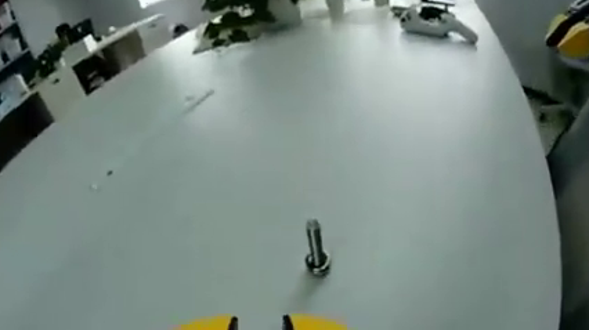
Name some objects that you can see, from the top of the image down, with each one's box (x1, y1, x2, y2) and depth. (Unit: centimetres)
white game controller: [400, 4, 478, 44], 56.0 cm
white cabinet: [140, 15, 171, 55], 274.6 cm
green potted plant: [30, 39, 68, 84], 236.9 cm
white cabinet: [36, 68, 86, 120], 223.2 cm
metal bolt: [306, 220, 330, 276], 21.8 cm

